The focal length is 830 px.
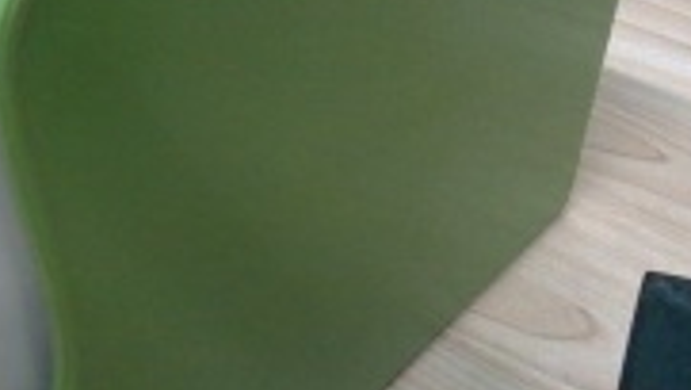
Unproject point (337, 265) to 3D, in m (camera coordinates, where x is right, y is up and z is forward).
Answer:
(-0.002, -0.012, 0.142)

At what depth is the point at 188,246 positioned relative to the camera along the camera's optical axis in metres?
0.11

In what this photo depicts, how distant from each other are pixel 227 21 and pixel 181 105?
0.41 inches

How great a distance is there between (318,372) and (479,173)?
51mm

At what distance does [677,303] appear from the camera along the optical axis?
92mm

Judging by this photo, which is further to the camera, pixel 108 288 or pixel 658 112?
pixel 658 112

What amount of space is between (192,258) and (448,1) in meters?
0.06

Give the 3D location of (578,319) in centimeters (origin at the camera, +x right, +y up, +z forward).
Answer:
(5.3, -2.9, 20.3)

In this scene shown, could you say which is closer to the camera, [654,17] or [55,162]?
[55,162]

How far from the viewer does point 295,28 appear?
0.343 ft

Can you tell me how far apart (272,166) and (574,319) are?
0.373ft

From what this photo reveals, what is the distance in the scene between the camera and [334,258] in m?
0.14

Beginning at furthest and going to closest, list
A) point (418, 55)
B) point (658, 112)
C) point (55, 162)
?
point (658, 112) → point (418, 55) → point (55, 162)

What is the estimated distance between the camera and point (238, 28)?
0.10m

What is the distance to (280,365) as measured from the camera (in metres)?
0.14

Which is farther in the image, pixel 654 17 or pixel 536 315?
pixel 654 17

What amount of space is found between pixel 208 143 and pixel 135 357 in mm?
31

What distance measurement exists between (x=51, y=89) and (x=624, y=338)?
0.16m

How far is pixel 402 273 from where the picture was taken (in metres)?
0.16

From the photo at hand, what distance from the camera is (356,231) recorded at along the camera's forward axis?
14.1 cm

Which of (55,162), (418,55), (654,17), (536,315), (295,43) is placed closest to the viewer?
(55,162)

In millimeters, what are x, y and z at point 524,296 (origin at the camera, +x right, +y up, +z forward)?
(42, -25, 208)

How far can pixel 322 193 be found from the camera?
12.7 cm
